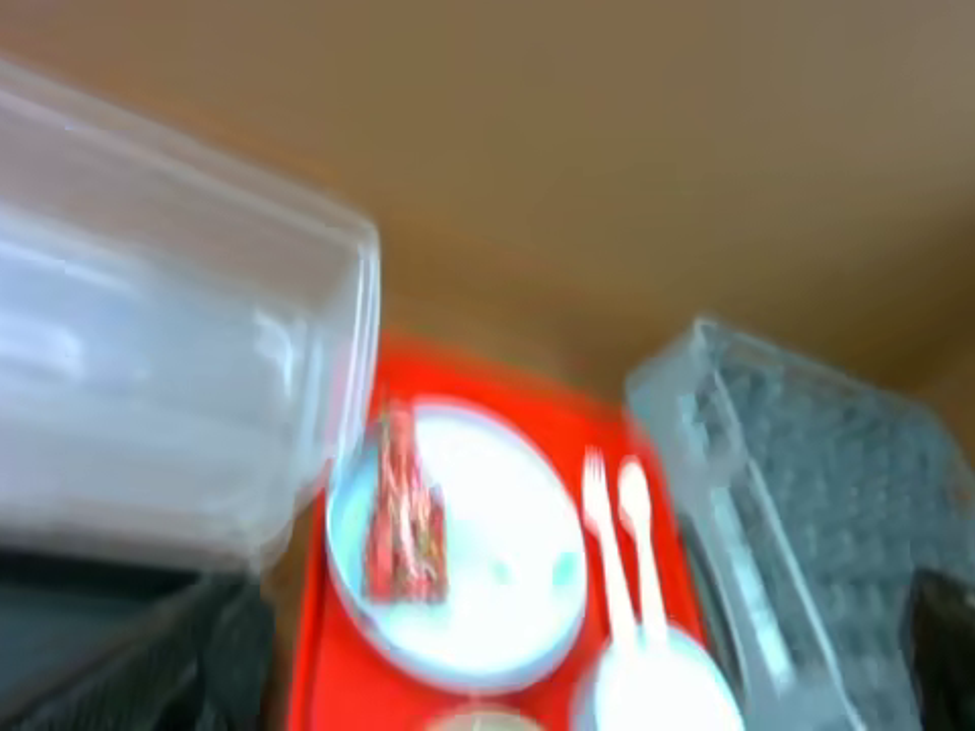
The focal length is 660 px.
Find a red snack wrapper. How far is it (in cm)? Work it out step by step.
Pixel: (407, 528)
Endpoints: (405, 407), (405, 600)
Apparent size = 600 - 407 = 193 px
Actual size: about 12.6 cm
Distance from the camera = focal length * actual size / apparent size = 660 * 12.6 / 193 = 43.1 cm
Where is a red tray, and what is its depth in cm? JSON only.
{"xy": [352, 693], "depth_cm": 34.1}
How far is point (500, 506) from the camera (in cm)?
47.3
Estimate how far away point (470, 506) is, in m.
0.458
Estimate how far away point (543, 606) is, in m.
0.438
